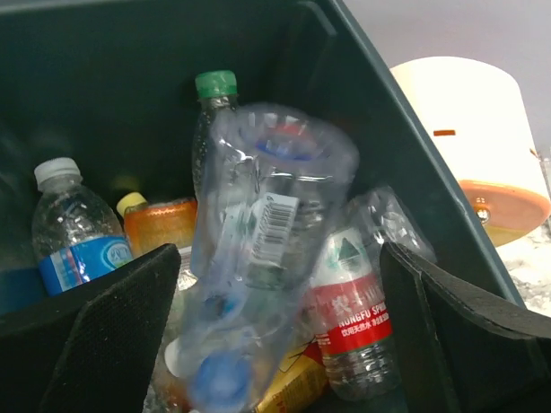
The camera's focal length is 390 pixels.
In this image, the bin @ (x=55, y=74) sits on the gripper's left.
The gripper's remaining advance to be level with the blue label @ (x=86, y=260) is 2.6 inches.
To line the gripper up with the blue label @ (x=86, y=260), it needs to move 5.7 inches left.
